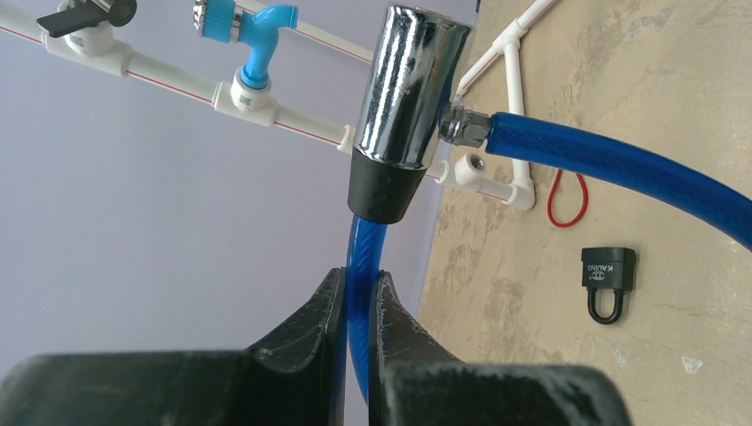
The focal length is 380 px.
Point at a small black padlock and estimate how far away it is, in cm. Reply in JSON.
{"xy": [609, 262], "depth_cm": 43.3}
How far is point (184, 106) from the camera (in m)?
0.701
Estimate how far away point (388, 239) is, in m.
0.858
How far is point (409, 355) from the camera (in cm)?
7.3
